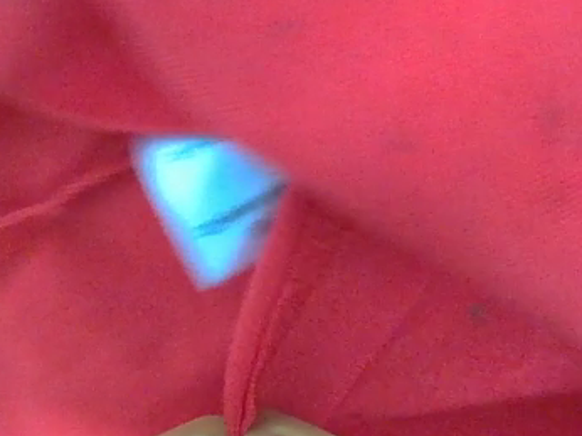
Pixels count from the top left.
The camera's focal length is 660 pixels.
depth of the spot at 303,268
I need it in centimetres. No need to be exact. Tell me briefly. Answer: About 10cm.
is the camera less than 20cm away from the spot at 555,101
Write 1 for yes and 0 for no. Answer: 1
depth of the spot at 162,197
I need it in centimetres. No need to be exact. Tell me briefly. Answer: It's roughly 10cm from the lens.
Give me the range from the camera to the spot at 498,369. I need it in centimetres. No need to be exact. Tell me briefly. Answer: I'd estimate 10cm.
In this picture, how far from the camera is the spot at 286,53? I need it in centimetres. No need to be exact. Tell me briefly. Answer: It's about 10cm away.
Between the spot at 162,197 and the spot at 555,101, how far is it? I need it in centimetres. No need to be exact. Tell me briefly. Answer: The distance is about 6cm.
